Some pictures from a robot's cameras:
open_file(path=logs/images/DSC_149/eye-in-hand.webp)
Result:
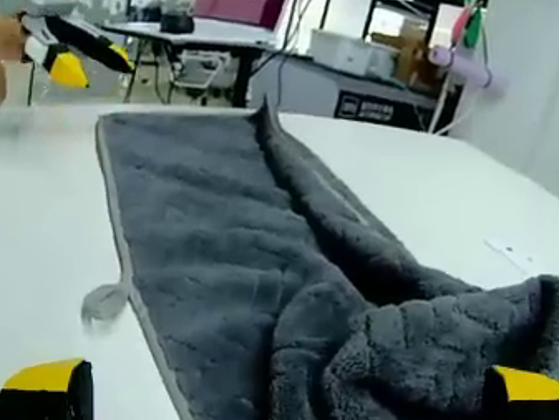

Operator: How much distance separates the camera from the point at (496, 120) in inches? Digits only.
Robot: 85.2
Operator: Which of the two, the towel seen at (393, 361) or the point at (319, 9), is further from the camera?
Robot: point at (319, 9)
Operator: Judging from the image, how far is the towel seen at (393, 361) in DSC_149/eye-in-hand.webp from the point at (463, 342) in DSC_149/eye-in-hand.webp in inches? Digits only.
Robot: 1.4
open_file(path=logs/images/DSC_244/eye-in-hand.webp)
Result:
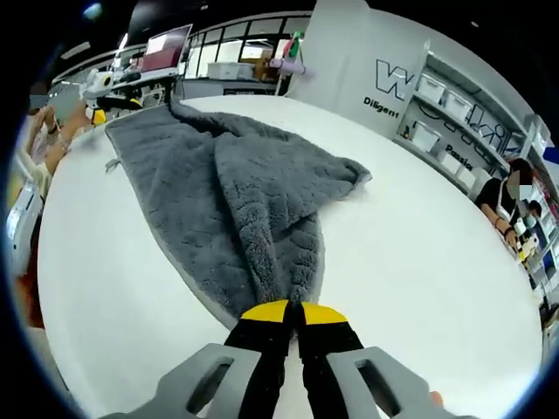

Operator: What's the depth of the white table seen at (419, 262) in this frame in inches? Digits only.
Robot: 7.4
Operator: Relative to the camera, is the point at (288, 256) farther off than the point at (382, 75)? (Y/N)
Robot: N
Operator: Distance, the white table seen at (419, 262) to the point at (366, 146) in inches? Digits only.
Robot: 16.6
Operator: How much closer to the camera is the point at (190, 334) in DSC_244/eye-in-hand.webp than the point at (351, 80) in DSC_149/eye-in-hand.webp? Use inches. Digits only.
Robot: 78.6
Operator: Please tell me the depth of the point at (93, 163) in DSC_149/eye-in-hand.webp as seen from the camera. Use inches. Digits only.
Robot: 12.9
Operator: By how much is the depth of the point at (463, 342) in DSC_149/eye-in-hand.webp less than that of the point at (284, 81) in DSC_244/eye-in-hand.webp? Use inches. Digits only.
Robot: 80.8
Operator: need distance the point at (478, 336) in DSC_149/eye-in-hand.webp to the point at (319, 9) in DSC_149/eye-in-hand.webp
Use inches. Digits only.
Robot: 232.3
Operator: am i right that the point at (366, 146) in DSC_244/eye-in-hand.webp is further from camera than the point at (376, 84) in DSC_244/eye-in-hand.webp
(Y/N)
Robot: N
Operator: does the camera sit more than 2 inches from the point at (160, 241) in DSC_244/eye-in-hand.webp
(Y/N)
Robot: Y
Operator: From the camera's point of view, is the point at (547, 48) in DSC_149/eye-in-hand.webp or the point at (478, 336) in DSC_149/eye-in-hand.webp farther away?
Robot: point at (547, 48) in DSC_149/eye-in-hand.webp
